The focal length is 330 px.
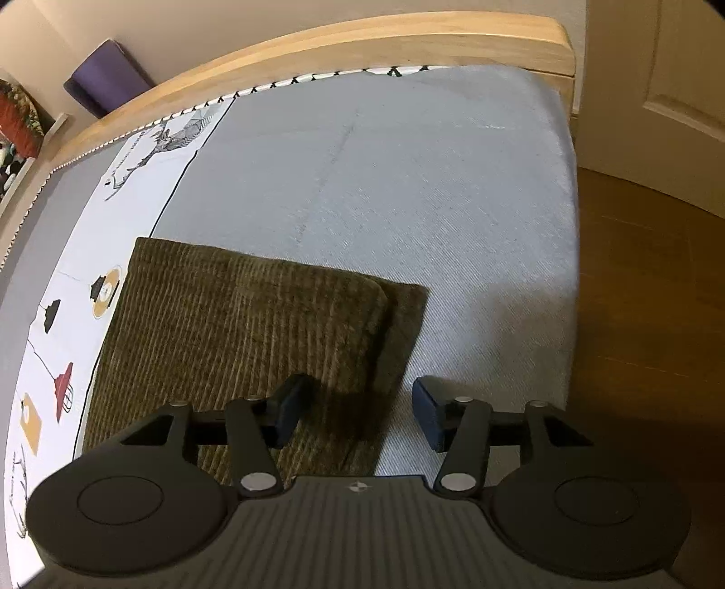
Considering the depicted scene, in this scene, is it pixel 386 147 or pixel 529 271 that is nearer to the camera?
pixel 529 271

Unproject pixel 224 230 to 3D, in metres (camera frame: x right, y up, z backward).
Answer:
(-0.110, 0.060, -0.259)

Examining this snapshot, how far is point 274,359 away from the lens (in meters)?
0.178

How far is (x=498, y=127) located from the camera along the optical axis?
0.682 feet

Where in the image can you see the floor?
(656, 317)

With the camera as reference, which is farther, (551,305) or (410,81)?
(410,81)

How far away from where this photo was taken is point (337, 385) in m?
0.163

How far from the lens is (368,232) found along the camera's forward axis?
208 mm

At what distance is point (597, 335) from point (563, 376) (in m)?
0.513

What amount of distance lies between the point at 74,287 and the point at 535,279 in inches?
20.11

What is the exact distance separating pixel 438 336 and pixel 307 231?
0.115 m

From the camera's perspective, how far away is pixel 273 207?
24.8 centimetres

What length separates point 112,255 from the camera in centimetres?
32.5

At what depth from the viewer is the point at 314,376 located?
0.167 meters

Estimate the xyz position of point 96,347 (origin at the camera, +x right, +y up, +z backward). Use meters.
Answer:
(-0.269, -0.045, -0.270)

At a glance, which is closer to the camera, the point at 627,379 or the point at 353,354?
the point at 353,354

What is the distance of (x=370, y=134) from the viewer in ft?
0.805

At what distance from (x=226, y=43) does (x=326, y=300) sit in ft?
2.961
